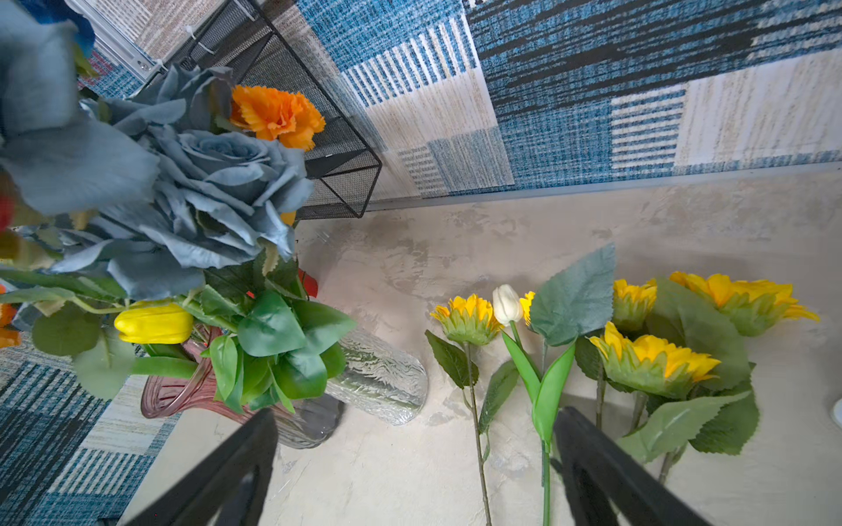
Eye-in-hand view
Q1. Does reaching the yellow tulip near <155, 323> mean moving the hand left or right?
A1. Left, as far as I can tell.

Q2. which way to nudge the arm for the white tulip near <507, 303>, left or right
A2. Right, that's it.

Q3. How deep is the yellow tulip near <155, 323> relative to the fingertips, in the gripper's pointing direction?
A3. Around 10.8 centimetres forward.

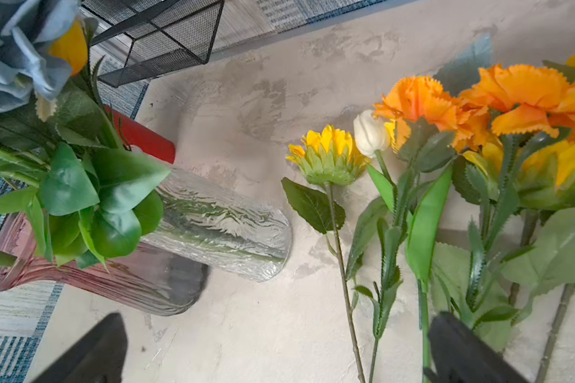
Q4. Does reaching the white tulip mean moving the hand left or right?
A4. Right, as far as I can tell.

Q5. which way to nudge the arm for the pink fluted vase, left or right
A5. Left, that's it.

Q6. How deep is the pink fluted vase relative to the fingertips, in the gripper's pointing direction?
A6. Around 19.4 centimetres forward.

